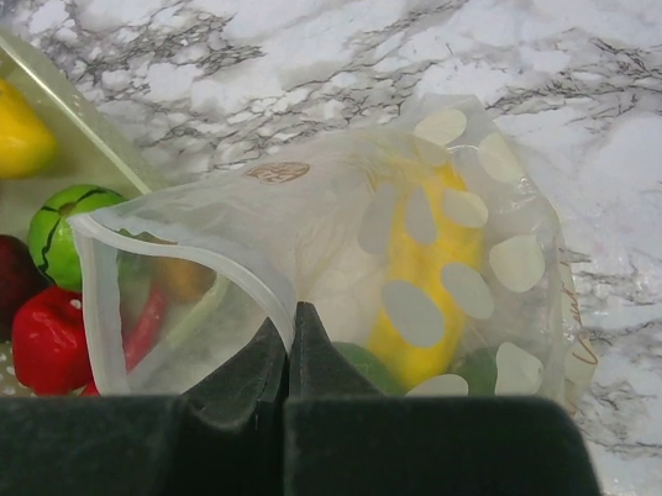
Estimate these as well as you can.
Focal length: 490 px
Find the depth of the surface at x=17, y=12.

54.9 cm

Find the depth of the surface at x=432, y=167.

30.7 cm

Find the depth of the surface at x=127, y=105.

46.7 cm

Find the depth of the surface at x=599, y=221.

31.7 cm

